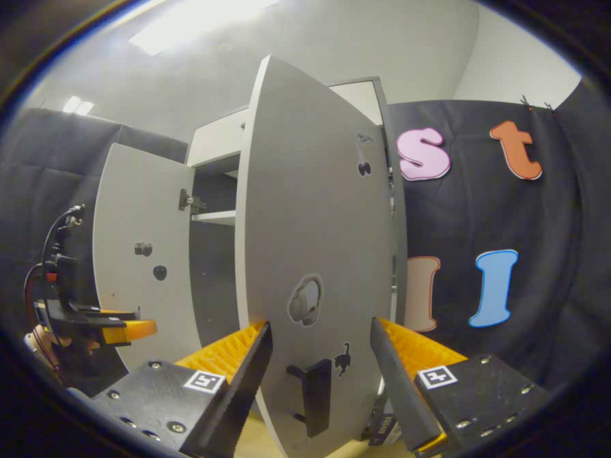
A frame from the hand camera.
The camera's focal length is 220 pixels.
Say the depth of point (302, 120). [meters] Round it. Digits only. 0.19
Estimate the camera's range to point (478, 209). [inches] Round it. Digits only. 19
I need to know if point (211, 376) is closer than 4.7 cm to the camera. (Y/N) N
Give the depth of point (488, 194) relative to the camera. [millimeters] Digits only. 467
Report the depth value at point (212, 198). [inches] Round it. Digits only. 23
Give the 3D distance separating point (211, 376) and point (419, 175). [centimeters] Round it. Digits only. 70
